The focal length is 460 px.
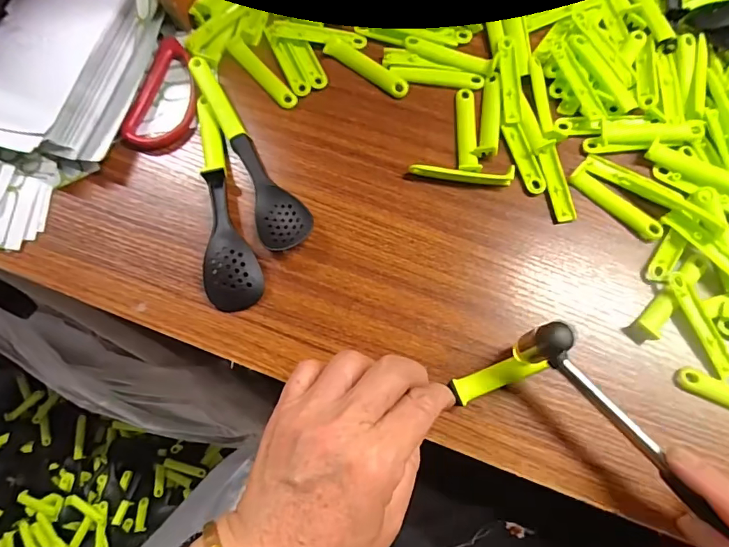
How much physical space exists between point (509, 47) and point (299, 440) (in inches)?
13.04

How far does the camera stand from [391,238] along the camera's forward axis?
33.9 cm

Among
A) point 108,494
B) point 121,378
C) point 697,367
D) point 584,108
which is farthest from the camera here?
point 108,494

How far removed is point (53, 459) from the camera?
2.955ft

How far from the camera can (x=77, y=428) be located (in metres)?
0.894

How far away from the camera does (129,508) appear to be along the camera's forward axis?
82.7 centimetres

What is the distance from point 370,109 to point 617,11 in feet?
0.736

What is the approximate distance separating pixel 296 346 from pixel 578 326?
0.196 meters

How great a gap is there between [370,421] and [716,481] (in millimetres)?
179

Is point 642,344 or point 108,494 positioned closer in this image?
point 642,344

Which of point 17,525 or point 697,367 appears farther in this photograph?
point 17,525

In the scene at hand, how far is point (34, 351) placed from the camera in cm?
55.3

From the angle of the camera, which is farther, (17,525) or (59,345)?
(17,525)

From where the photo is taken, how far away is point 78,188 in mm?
376

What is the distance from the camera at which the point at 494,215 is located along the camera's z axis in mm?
339

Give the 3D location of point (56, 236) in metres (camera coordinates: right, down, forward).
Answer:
(-0.232, -0.028, 0.367)

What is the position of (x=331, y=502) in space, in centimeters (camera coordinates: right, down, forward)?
(-1.5, 10.9, 22.3)

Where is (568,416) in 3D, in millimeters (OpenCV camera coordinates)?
(134, 94, 296)

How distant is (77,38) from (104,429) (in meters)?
0.737

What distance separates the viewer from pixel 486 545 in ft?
1.065

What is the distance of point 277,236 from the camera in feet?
1.120

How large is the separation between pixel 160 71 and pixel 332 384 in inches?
11.71

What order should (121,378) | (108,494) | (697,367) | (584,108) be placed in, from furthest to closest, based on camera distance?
1. (108,494)
2. (121,378)
3. (584,108)
4. (697,367)
